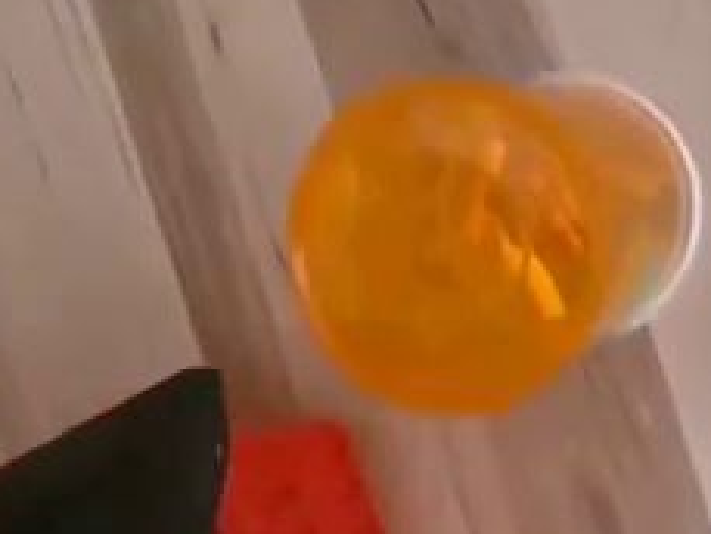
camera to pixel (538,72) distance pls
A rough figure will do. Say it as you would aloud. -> one hundred seventy-two millimetres
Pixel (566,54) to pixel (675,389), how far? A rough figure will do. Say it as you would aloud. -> sixty millimetres
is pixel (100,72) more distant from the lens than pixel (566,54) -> yes
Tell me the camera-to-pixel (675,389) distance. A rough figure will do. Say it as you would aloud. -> one hundred sixty-eight millimetres
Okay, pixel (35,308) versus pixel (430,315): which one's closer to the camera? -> pixel (430,315)
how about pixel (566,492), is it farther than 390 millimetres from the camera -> no
